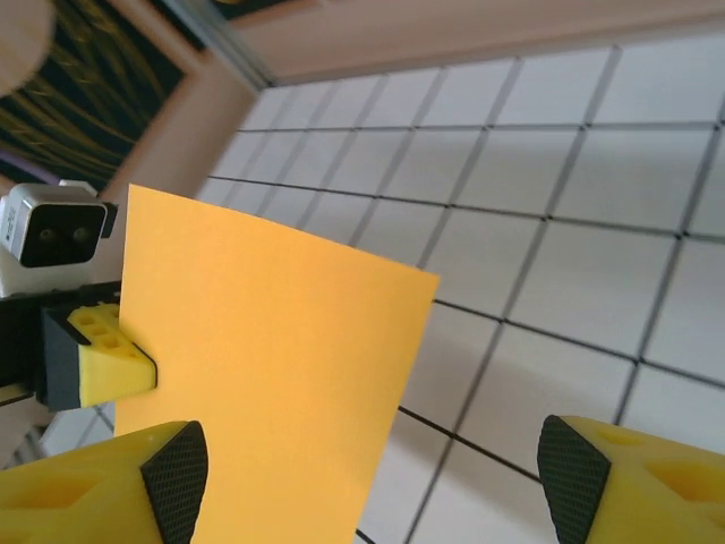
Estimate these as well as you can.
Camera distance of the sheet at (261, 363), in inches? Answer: ~7.2 inches
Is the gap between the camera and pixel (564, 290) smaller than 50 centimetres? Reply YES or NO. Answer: YES
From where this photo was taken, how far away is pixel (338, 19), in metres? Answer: ~0.635 metres
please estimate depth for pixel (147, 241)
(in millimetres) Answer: ~231 millimetres
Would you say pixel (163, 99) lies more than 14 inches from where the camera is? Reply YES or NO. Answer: YES
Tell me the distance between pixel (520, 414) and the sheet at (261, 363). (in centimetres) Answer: ~22.2 centimetres
